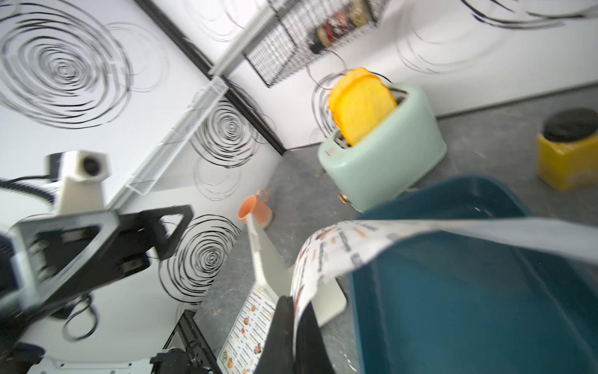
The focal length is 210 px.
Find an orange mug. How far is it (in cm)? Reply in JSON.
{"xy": [254, 205], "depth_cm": 68.4}
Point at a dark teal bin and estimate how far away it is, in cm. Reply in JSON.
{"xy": [464, 305], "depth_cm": 29.8}
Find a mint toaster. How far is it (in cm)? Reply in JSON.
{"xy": [374, 169], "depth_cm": 40.6}
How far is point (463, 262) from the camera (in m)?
0.325
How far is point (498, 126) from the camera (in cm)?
41.1
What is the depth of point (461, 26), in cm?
40.4
